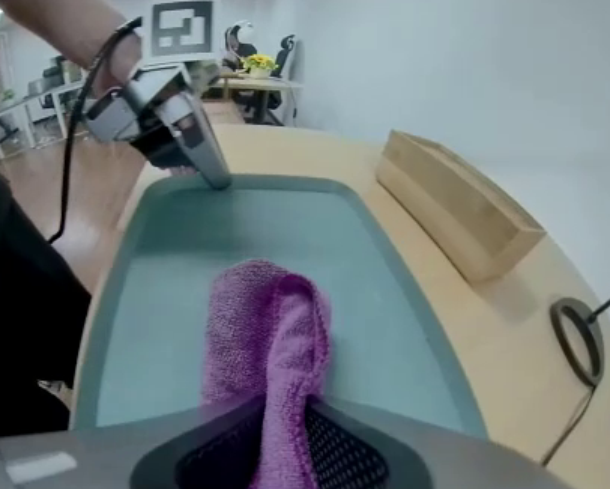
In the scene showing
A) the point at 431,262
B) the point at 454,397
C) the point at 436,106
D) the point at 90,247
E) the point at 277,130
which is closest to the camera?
the point at 454,397

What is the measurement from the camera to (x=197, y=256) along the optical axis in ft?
0.575

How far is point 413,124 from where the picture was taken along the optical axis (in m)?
0.955

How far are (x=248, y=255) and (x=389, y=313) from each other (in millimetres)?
126

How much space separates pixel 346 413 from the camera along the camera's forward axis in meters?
0.073

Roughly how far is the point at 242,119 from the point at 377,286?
2.680 feet

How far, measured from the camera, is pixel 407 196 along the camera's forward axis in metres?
0.299

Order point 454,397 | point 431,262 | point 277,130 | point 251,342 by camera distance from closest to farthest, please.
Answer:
1. point 251,342
2. point 454,397
3. point 431,262
4. point 277,130

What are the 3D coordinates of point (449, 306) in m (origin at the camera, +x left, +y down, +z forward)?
(-0.140, 0.054, 0.192)

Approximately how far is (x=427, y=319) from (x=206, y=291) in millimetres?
179

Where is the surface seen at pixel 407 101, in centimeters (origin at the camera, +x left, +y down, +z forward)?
(-47.8, -67.9, 96.5)

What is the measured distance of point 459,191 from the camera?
22.6 cm

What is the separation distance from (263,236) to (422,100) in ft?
3.543

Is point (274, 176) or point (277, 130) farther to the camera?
point (277, 130)

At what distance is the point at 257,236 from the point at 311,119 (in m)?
2.092

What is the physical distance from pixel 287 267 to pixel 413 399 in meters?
0.137

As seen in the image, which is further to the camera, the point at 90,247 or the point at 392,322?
the point at 90,247

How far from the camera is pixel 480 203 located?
0.204 m

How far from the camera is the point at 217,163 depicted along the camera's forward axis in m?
0.223

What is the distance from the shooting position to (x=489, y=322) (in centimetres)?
18.7

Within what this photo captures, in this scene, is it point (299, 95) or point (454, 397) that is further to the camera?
point (299, 95)

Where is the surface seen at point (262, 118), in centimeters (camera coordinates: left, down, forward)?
(31.2, -97.1, 165.1)

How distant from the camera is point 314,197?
0.276 metres
